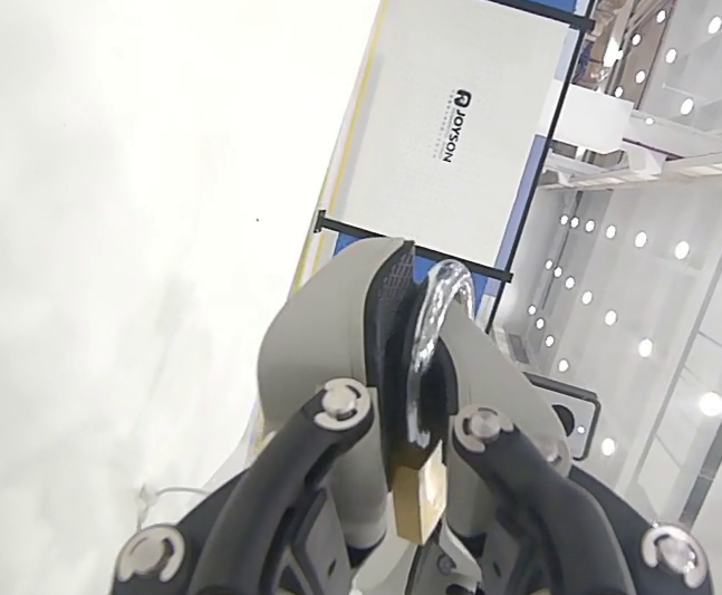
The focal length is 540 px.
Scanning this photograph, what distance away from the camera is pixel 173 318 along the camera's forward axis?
13.16 inches

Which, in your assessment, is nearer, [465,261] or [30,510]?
[30,510]

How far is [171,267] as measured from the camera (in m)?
0.31

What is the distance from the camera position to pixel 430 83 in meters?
2.89

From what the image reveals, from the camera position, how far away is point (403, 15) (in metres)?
2.85

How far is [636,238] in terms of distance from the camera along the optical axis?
417.88 inches

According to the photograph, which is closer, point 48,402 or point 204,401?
point 48,402

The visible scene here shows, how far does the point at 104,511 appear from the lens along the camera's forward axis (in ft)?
1.12

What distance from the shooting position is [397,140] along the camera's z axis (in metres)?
3.01

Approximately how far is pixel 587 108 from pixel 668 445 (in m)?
6.77

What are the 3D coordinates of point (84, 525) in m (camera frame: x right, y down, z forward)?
(-0.159, 0.131, 0.321)

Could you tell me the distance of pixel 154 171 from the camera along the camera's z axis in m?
0.26

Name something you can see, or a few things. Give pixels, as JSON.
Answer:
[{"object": "silver shackle", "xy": [436, 317]}]

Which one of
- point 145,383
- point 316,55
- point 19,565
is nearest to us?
point 19,565

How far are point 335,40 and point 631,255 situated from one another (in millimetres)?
11746

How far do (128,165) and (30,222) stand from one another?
53mm

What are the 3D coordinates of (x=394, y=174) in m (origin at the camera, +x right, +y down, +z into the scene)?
(0.195, -0.707, 3.068)

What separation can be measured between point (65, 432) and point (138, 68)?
170mm
